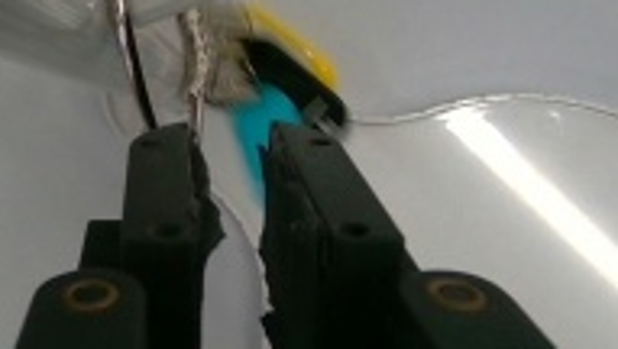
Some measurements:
Input: What's the camera depth reading for the spot at pixel column 66, row 124? [centimeters] Return JSON.
Output: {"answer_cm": 26.0}
Input: Please report the distance between the lens and the spot at pixel column 111, row 21. [centimeters] Return JSON.
Output: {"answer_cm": 12.0}
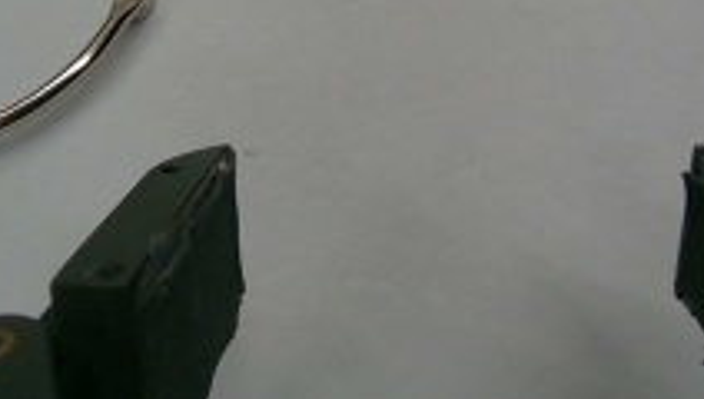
Input: What's the camera depth reading for the spot at pixel column 197, row 370? [centimeters] Return JSON.
Output: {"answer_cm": 8.0}
Input: Please report the distance between the lens and the spot at pixel column 356, row 251. [centimeters] Return JSON.
Output: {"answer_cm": 12.9}
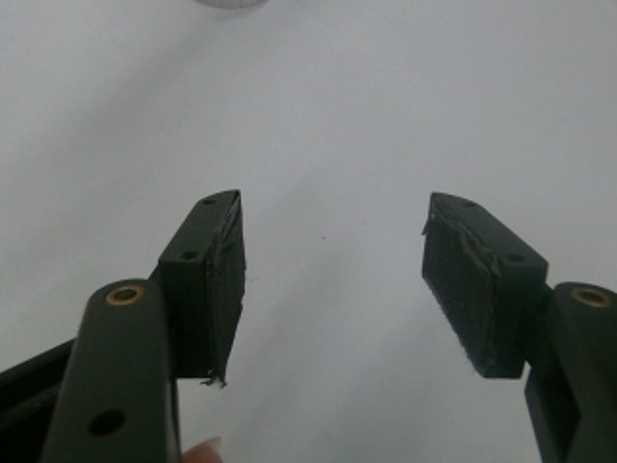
Input: What's the camera depth reading for the spot at pixel column 423, row 288? [centimeters] Return JSON.
Output: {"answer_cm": 17.3}
Input: Please report the distance between the lens and the spot at pixel column 261, row 251. [centimeters] Return JSON.
Output: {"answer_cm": 17.1}
